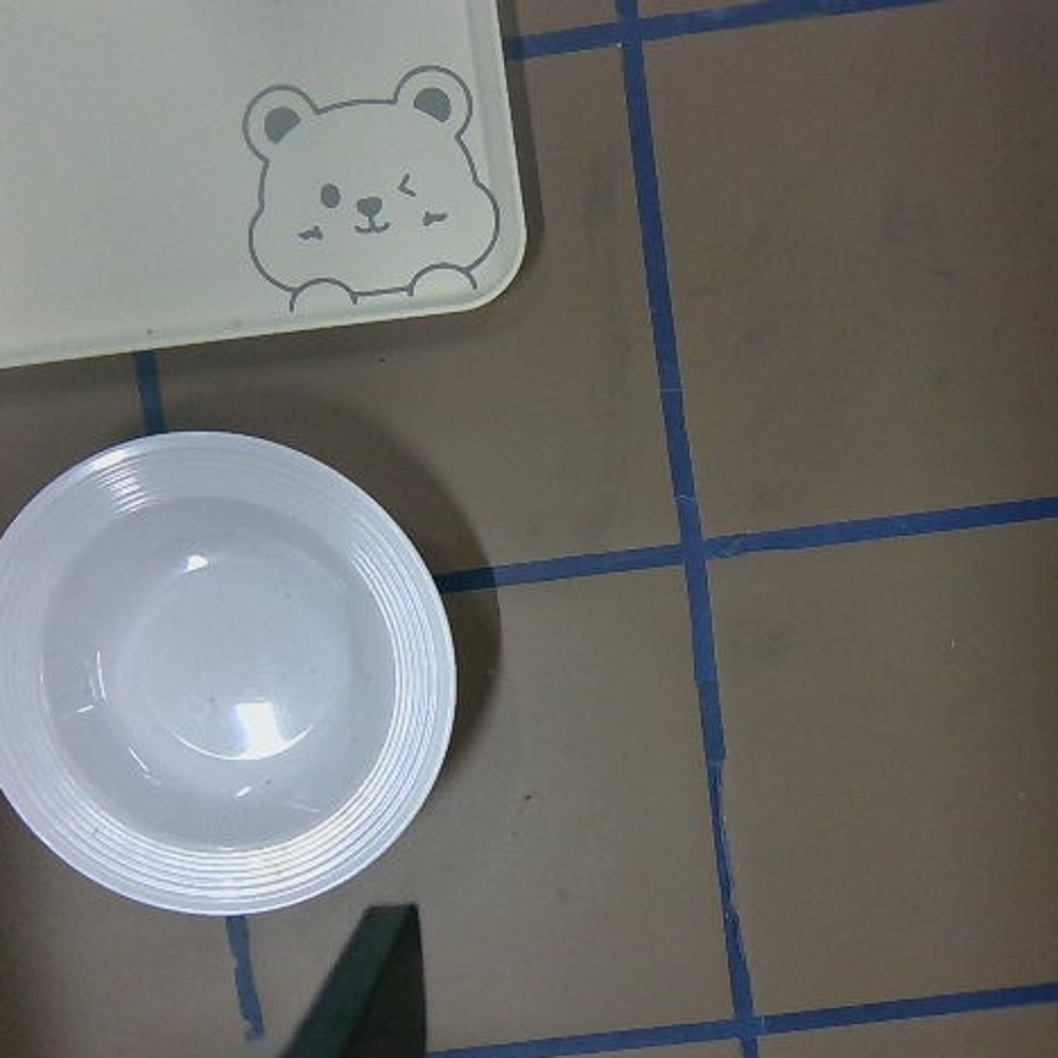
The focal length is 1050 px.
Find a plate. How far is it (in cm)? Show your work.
Pixel: (211, 670)
Edge pixels: (133, 441), (287, 904)
Apparent size = √((287 − 133)² + (904 − 441)²) = 488 px
Physical size ≈ 22.0 cm
Depth = focal length × physical size ÷ apparent size = 1050 × 22.0 ÷ 488 = 47.3 cm
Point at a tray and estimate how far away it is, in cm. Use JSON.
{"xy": [111, 181], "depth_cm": 48.0}
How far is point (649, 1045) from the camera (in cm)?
52.2
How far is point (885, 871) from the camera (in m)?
0.51
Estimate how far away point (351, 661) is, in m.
0.50
